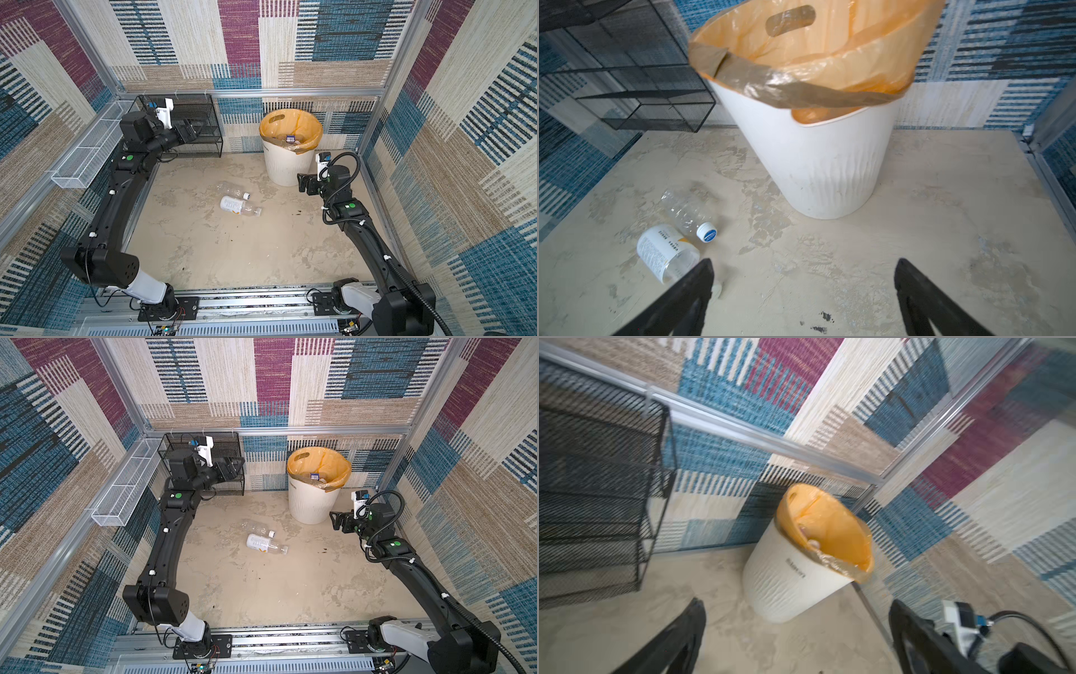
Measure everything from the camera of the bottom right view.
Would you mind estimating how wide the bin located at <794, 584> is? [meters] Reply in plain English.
Width-wise, the bin located at <794, 584> comes in at 0.219 m.
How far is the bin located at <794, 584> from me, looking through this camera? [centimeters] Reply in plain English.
The camera sees the bin located at <794, 584> at a depth of 41.6 cm.
